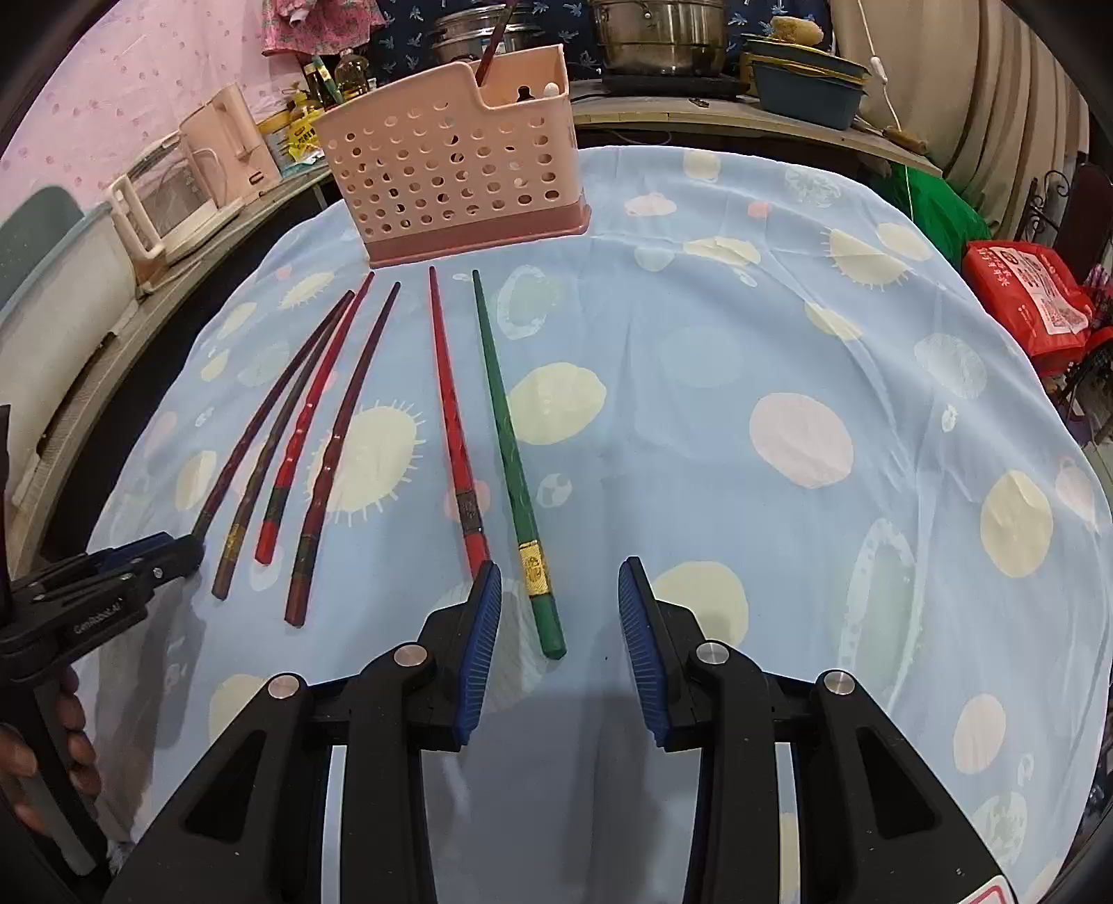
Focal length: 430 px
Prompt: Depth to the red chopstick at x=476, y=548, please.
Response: Approx. 15.3 centimeters.

